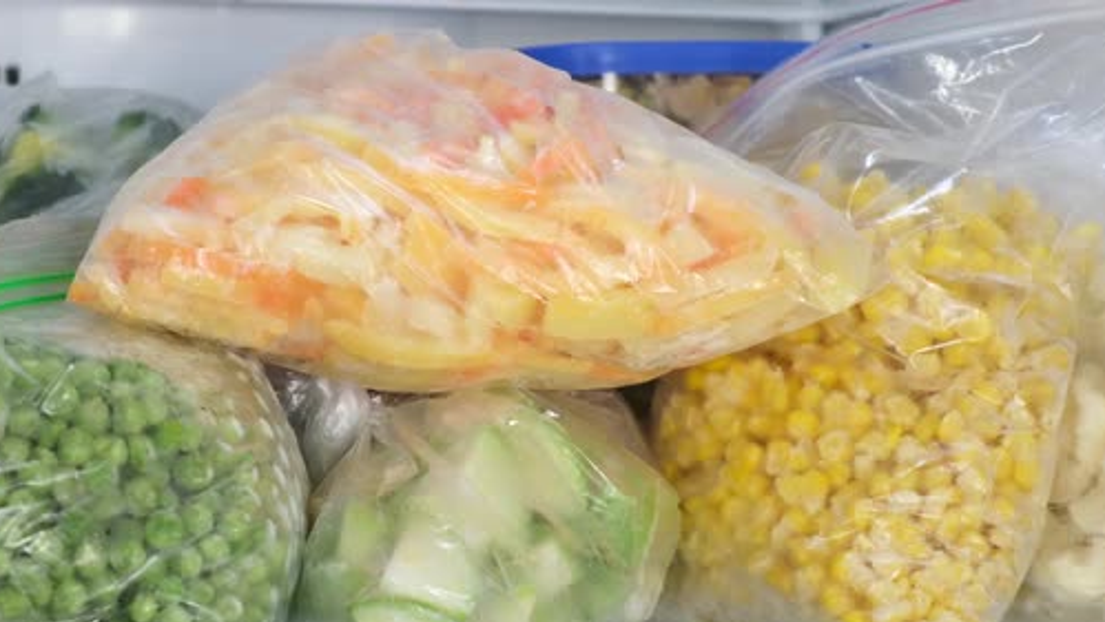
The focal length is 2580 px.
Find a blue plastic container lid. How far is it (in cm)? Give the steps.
Position in the image: (667, 56)
Opposite edges: (523, 52), (807, 45)
Span in the image = √((807 - 523)² + (52 - 45)²) = 284 px
Physical span ≈ 11.0 cm
Distance = focal length · physical span / span in the image = 2580 · 11.0 / 284 = 99.9 cm
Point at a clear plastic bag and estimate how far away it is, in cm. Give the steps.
Position in the image: (463, 226)
Opposite edges: (111, 206), (869, 260)
Span in the image = √((869 - 111)² + (260 - 206)²) = 760 px
Physical span ≈ 25.0 cm
Distance = focal length · physical span / span in the image = 2580 · 25.0 / 760 = 84.9 cm
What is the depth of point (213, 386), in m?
0.85
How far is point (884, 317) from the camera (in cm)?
89.4
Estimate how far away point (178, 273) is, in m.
0.83
